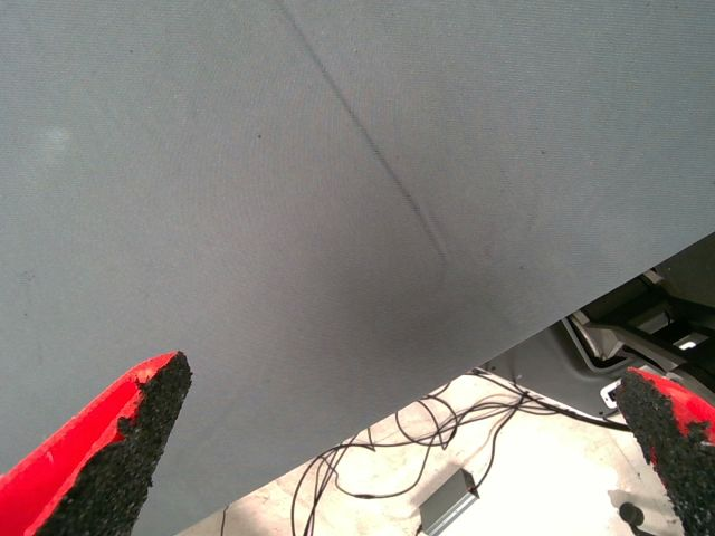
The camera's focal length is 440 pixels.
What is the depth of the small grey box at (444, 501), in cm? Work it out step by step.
Physical span: about 10.1 cm
Endpoints: (435, 491), (458, 515)
Span in the image = sqrt((458 - 435)^2 + (515 - 491)^2) = 33 px
Distance = focal length * physical span / span in the image = 440 * 10.1 / 33 = 134.7 cm
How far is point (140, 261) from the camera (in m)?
0.232
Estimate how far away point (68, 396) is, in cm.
25.7
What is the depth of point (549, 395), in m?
0.937
